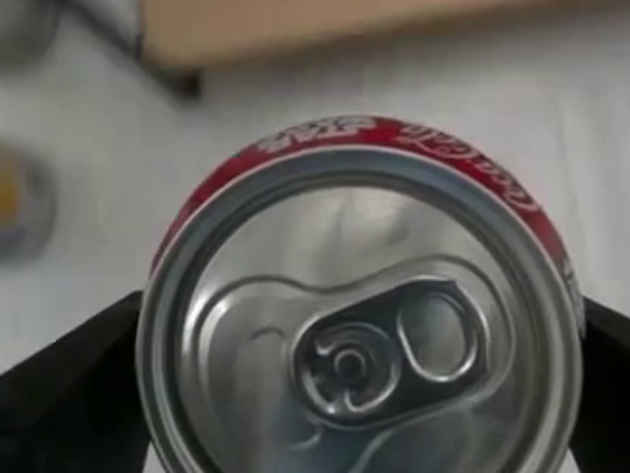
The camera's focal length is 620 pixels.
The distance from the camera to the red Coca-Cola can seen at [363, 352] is 3.2 inches.
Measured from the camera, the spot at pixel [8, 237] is 9.4 inches away.
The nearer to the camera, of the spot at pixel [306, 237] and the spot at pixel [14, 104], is the spot at pixel [306, 237].
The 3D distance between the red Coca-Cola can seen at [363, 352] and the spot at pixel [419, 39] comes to 8.1 inches.
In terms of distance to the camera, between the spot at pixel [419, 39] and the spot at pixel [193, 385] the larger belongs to the spot at pixel [419, 39].
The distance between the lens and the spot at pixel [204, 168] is 10.4 inches.
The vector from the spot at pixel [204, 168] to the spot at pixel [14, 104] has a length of 3.8 inches.
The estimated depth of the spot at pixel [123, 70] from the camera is 10.8 inches.
